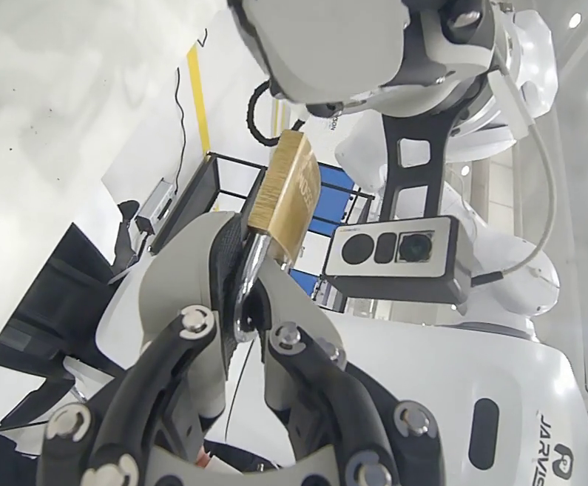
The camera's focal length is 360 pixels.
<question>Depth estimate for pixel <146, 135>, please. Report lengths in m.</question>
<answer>Estimated at 1.599 metres.</answer>
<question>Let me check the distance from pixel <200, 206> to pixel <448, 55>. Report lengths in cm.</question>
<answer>Around 236.3 centimetres.</answer>
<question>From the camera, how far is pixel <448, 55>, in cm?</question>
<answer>Maybe 15.8 centimetres.</answer>
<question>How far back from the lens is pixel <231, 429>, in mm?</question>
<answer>Maybe 452 millimetres.</answer>
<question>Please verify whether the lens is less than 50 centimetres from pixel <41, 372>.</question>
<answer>No</answer>
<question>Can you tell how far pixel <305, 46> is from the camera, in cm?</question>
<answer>The depth is 11.7 centimetres.</answer>
